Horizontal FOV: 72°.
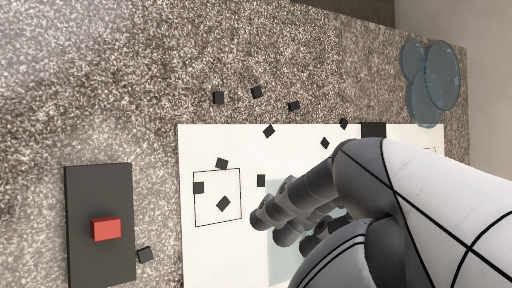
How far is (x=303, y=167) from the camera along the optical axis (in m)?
1.577

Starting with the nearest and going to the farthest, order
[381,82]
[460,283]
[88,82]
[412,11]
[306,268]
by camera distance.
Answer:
1. [460,283]
2. [306,268]
3. [88,82]
4. [381,82]
5. [412,11]

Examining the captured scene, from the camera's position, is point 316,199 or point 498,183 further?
point 316,199

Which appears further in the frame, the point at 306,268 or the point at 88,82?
the point at 88,82

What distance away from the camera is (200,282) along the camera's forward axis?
4.176 ft

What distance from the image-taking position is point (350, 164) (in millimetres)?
115

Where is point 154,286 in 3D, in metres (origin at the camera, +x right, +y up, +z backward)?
(-0.343, -0.481, -1.190)

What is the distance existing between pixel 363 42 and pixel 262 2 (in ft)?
2.188

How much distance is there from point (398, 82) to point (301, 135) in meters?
0.844

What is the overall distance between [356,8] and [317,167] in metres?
3.139

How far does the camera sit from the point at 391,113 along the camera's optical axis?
6.558ft

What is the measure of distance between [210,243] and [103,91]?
64.5cm

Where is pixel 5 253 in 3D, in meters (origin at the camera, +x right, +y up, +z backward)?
(-0.678, -0.296, -0.954)

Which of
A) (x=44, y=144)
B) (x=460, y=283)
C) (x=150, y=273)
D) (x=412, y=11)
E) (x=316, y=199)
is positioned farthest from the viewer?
(x=412, y=11)

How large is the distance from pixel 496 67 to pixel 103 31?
2733 millimetres

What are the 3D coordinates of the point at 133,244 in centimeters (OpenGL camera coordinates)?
(-37.3, -30.6, -107.3)

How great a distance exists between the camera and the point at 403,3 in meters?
3.203

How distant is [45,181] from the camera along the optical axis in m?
1.011

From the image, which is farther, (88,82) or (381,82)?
(381,82)

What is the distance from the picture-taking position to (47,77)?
40.07 inches

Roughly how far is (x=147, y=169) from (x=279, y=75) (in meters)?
0.692

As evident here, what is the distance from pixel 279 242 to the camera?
0.218 m

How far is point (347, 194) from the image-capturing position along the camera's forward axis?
0.112 m
